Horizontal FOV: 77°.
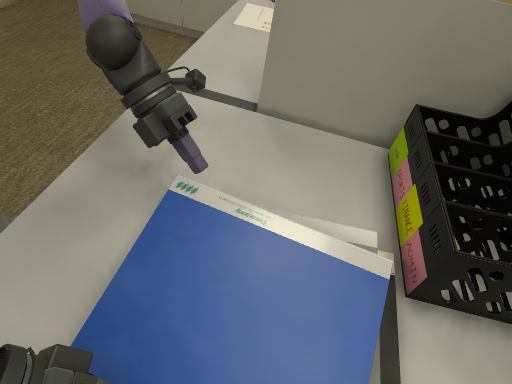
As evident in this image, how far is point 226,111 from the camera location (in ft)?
2.287

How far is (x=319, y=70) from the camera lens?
0.628 meters

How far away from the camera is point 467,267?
1.261 feet

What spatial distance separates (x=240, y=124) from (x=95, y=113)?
1.448 meters

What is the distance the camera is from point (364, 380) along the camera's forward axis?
35.0 cm

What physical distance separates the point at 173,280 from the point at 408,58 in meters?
0.535

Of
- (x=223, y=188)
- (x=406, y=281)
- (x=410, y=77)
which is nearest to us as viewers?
(x=406, y=281)

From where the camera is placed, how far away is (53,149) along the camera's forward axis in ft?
5.161

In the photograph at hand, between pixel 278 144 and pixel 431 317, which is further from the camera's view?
pixel 278 144

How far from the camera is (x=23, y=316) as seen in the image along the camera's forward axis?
371 mm

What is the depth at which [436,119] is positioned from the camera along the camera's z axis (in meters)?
0.599

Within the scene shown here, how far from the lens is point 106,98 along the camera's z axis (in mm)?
1905

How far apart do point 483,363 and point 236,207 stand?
1.220 ft

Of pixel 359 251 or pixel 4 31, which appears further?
pixel 4 31

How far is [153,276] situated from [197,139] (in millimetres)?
311

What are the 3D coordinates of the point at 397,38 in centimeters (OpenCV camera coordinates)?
(24.3, -26.3, 55.5)

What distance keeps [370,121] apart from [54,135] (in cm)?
159.1

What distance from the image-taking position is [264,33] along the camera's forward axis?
1.003m

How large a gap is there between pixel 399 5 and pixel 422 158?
0.819 feet

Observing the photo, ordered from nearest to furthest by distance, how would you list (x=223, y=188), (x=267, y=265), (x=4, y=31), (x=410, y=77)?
1. (x=267, y=265)
2. (x=223, y=188)
3. (x=410, y=77)
4. (x=4, y=31)

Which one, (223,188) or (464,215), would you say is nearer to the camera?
(464,215)

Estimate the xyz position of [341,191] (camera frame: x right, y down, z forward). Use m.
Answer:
(0.154, -0.001, 0.582)

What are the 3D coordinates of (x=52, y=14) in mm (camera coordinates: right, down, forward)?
(-1589, -1386, 2527)
